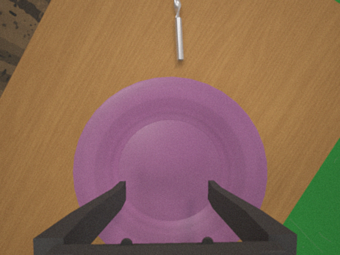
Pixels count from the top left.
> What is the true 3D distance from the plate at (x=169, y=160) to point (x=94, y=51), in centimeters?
14.8cm.
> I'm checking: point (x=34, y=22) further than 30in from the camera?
No.
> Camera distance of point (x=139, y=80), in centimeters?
17.2cm.
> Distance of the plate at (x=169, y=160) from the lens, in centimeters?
17.3cm.
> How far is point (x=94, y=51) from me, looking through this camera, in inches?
6.7in.
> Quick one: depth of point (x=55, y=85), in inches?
6.8in.
